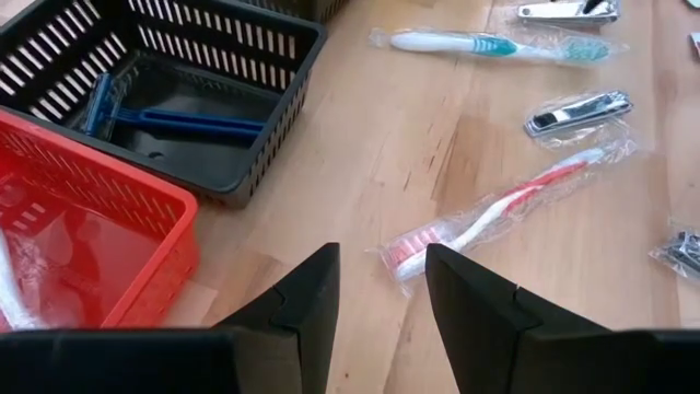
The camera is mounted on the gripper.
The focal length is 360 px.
Question: Which direction, left or right, aligns the end effector with the black bin at pixel (219, 164)?
Answer: Left

Question: How far sideways must you move the gripper to be aligned with the pink toothbrush at pixel (493, 213) (mm)?
Answer: 73 millimeters to the right

Question: How far apart sideways are the gripper tips and the red bin at pixel (98, 236), and in what direction (mm)?
Answer: 144 millimeters to the left

